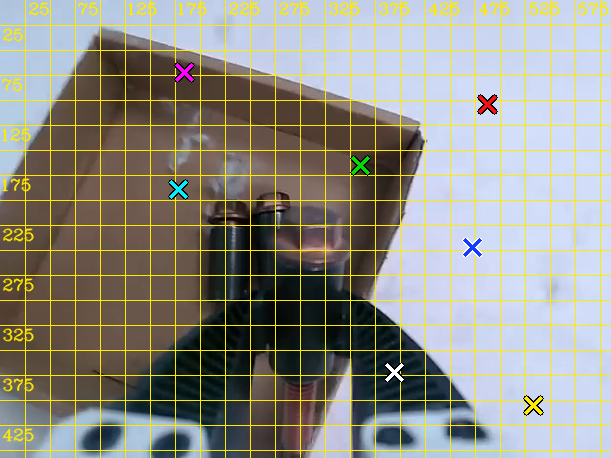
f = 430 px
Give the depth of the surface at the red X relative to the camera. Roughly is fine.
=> 24 centimeters
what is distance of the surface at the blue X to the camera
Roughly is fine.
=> 22 centimeters
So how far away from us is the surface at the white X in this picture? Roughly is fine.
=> 9 centimeters
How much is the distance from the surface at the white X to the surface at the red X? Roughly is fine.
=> 20 centimeters
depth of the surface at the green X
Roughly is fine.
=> 23 centimeters
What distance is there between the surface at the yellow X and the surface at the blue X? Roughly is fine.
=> 8 centimeters
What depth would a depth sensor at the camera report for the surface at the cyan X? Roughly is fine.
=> 22 centimeters
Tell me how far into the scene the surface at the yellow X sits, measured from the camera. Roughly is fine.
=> 20 centimeters
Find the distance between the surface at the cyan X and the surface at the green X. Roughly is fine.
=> 10 centimeters
